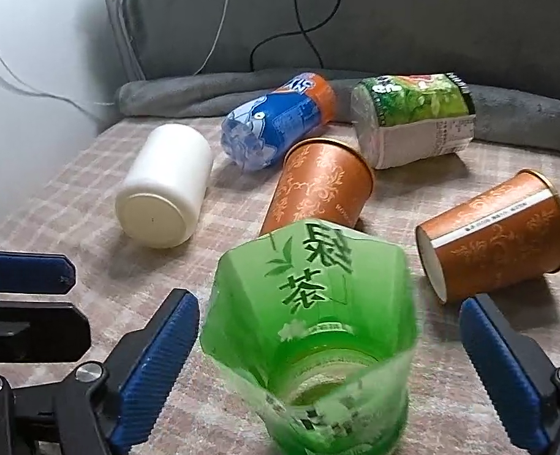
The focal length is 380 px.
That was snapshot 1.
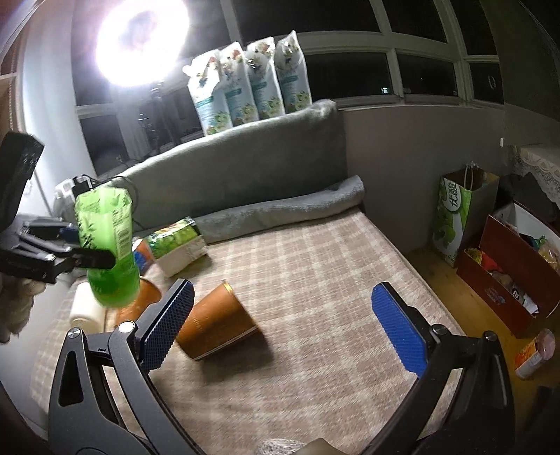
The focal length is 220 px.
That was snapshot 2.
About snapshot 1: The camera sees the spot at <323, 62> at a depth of 42.8 centimetres.
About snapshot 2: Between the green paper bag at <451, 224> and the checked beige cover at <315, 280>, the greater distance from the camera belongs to the green paper bag.
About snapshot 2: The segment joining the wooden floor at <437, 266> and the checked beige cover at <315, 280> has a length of 46.1 centimetres.
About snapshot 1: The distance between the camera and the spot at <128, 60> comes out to 57.7 centimetres.
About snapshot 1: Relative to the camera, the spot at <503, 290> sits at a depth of 21.3 centimetres.
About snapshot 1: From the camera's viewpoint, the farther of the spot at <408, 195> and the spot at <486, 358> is the spot at <408, 195>.
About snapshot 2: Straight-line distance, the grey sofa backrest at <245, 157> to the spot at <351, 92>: 100.1 centimetres.
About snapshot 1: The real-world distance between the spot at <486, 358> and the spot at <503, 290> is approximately 15.3 centimetres.
